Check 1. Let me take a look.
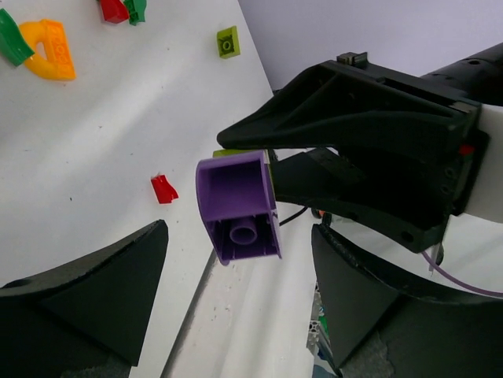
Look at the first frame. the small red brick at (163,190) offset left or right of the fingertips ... left 10 centimetres
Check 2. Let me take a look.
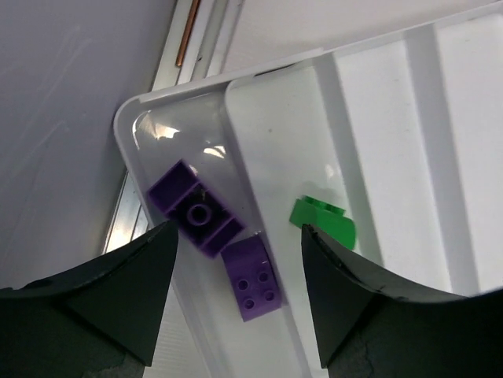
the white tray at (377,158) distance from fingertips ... 16 centimetres
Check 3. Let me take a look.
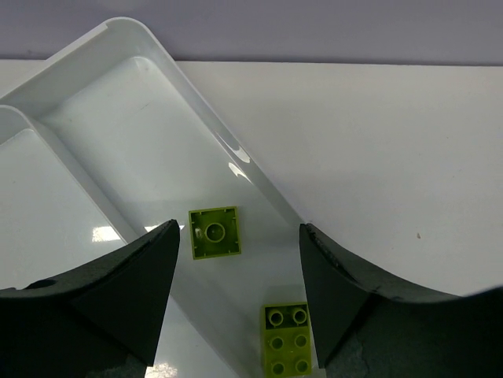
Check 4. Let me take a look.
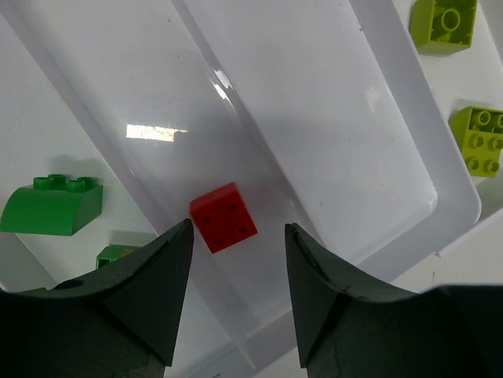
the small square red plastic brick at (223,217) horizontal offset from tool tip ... left 1 centimetre
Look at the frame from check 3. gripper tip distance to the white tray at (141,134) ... 12 centimetres
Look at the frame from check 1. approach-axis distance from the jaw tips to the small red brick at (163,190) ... 15 centimetres
